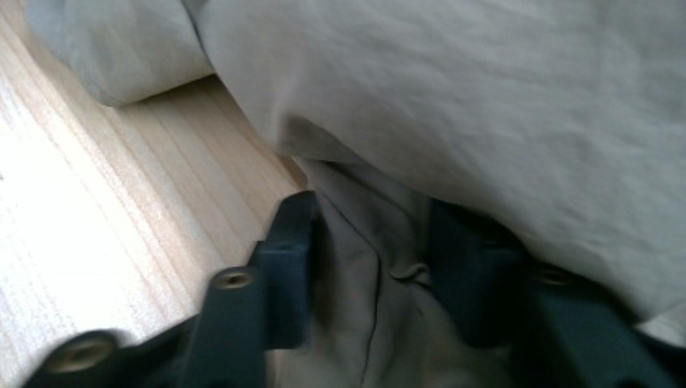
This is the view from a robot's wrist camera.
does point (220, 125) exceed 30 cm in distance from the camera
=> No
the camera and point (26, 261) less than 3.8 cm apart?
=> No
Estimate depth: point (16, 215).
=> 9.6 cm
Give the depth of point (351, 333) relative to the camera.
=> 8.7 cm
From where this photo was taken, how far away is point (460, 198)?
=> 7.2 cm
